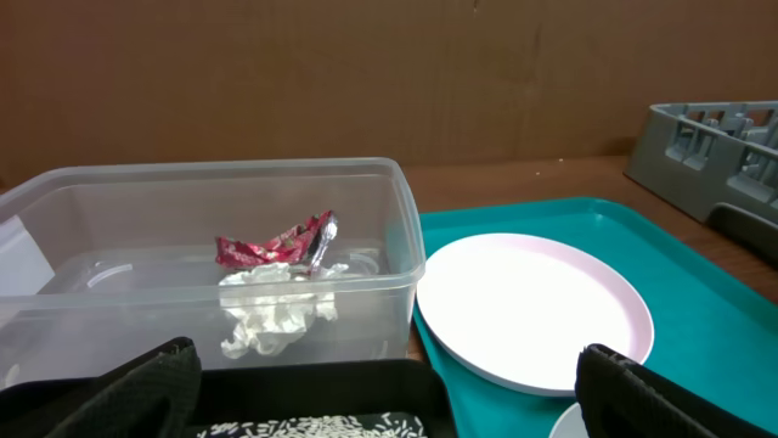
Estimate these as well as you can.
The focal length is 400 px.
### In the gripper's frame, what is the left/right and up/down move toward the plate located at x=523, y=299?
You'd move 11.7 cm right and 14.2 cm down.

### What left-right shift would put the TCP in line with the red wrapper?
Something like 7.5 cm left.

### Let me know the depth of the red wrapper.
32.3 cm.

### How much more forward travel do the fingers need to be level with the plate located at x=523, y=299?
Something like 20.9 cm.

